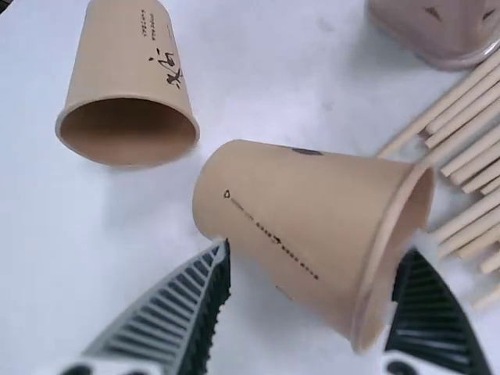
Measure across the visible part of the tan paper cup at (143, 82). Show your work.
Actual span ≈ 5.4 cm
Opposite edges: (70, 82), (184, 82)
Apparent span = 184 - 70 = 114 px
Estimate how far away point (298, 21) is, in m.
0.200
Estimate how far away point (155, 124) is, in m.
0.219
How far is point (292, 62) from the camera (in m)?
0.199
